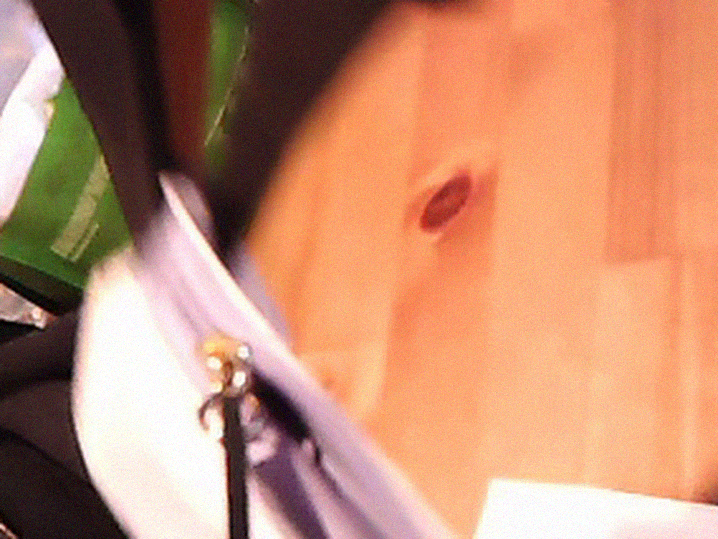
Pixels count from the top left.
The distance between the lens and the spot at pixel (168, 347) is 17.9 centimetres.
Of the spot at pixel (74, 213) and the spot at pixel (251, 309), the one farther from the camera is the spot at pixel (74, 213).
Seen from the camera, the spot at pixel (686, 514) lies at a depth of 38.6 centimetres.
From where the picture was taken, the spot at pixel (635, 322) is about 42.9 centimetres away.
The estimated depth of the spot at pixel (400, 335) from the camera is 48.9 centimetres.
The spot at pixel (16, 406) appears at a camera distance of 46.6 centimetres.
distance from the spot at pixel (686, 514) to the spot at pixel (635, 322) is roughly 7.5 centimetres
